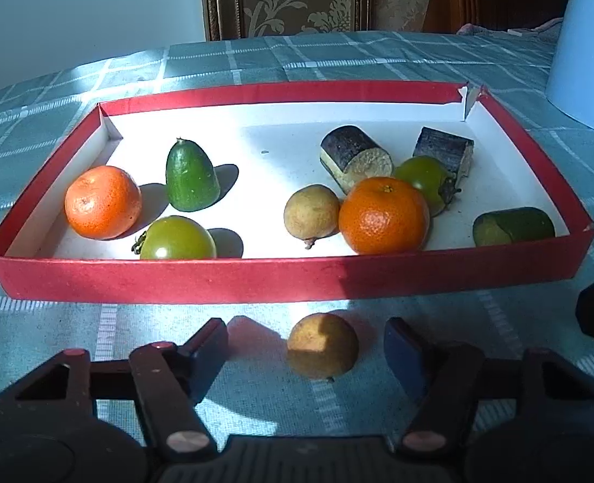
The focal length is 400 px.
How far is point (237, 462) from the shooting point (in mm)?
55

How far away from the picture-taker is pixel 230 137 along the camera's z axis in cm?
29.8

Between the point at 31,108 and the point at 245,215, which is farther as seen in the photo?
the point at 31,108

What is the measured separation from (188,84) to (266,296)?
0.33m

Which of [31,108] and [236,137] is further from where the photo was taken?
[31,108]

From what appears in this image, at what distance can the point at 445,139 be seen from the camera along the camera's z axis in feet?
0.75

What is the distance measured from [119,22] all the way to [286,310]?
778mm

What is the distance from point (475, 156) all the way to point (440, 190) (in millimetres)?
93

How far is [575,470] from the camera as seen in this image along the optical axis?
1.68 inches

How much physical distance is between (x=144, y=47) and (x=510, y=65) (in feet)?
2.27

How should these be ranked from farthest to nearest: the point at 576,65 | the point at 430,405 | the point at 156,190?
the point at 576,65 → the point at 156,190 → the point at 430,405

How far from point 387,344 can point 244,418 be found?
0.197 ft

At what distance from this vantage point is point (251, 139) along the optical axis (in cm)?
29.6

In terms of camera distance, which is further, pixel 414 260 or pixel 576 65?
pixel 576 65

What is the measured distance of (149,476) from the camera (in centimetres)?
5.1

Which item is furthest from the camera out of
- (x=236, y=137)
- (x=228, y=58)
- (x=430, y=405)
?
(x=228, y=58)

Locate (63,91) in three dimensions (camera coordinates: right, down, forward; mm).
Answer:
(-307, -192, 441)

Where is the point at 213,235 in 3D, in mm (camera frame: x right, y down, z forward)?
(-46, -3, 218)

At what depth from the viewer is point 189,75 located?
438mm

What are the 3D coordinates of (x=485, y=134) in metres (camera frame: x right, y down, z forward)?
(0.148, -0.084, 0.286)

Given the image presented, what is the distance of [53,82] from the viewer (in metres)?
0.48

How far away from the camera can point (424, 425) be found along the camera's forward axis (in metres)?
0.06

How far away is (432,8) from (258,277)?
1.10 m
